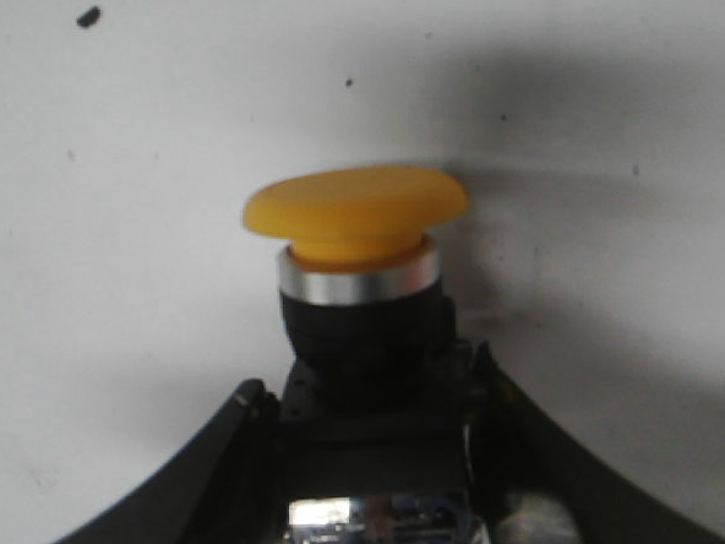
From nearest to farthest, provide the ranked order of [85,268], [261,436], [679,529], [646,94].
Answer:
[679,529] → [261,436] → [646,94] → [85,268]

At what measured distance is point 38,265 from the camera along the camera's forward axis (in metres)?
0.15

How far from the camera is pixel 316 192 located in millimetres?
100

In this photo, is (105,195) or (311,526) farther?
(105,195)

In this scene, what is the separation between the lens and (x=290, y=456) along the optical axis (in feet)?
0.28

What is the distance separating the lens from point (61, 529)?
17.0 cm

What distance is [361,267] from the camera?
0.316 feet

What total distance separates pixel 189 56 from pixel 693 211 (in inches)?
4.52

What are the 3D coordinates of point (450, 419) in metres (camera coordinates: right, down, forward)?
(0.014, 0.023, 0.096)

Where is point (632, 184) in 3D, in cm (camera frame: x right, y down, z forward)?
(5.8, -1.9, 13.0)

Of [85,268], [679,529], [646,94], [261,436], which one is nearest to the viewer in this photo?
[679,529]

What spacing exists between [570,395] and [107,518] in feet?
0.35

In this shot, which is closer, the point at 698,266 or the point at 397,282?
the point at 397,282

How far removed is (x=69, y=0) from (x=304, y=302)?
0.303ft

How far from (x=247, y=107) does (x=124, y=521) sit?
9.3 cm

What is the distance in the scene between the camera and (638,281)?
13.4 centimetres

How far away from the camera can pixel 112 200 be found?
0.14 meters

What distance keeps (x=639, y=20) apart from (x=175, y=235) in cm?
11.2

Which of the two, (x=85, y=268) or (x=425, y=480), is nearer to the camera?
(x=425, y=480)

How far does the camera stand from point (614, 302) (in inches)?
5.35

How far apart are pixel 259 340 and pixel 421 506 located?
0.06 m

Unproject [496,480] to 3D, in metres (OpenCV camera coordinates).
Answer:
(0.017, 0.026, 0.077)

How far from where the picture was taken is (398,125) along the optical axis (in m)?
0.13
